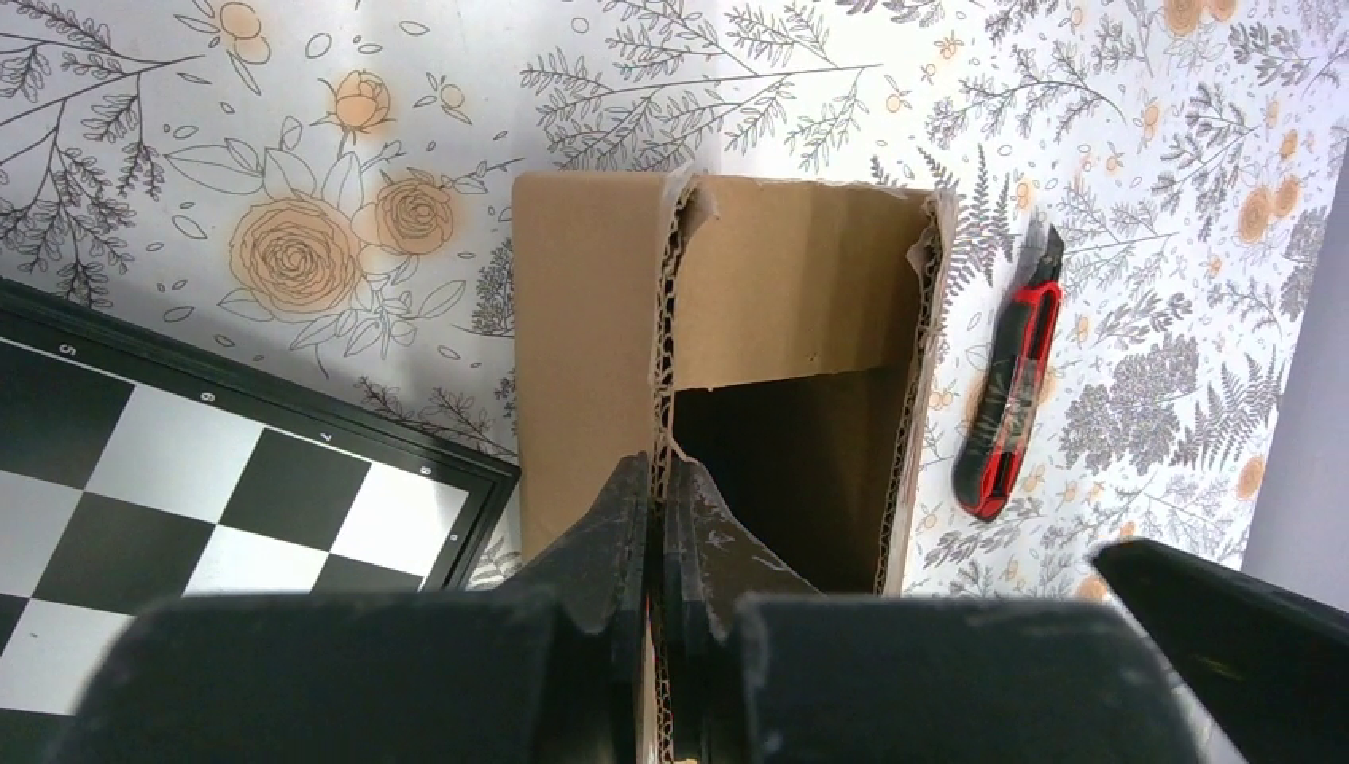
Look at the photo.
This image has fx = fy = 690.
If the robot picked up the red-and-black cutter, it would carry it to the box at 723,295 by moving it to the left in the frame.
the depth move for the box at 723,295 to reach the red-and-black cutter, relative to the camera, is farther
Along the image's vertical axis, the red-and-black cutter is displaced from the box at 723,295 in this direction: down.
